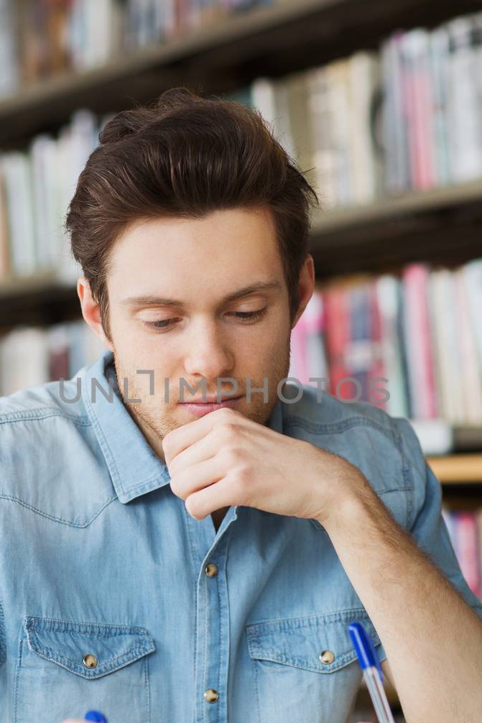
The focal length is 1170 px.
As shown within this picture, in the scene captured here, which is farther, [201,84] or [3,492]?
[201,84]

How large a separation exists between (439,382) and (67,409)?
0.91 meters

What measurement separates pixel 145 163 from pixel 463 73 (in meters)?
0.92

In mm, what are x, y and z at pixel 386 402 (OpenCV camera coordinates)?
(259, 73, 2088)

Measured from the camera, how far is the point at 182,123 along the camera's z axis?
4.35ft

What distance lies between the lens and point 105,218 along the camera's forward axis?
1.26m

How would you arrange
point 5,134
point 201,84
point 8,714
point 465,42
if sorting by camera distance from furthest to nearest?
point 5,134 > point 201,84 > point 465,42 > point 8,714

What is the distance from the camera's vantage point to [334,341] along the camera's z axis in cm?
216

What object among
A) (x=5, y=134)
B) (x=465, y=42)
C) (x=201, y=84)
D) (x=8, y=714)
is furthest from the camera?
(x=5, y=134)

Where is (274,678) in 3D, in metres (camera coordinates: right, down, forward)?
(0.03, 0.33, 1.21)

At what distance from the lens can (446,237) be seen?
235cm

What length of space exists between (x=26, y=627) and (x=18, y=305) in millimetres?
1972

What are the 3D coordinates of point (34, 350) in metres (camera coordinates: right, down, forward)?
(-0.48, -0.03, 2.69)

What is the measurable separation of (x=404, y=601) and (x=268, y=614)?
164mm

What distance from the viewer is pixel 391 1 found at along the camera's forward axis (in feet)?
7.28

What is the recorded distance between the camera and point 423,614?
3.78 ft

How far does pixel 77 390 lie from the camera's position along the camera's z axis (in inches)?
52.6

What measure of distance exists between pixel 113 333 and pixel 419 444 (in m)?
0.44

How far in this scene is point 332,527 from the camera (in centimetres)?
115

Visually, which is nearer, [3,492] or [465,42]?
[3,492]

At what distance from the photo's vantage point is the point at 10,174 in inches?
108

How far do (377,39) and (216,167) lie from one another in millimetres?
1297

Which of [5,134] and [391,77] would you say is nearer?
[391,77]
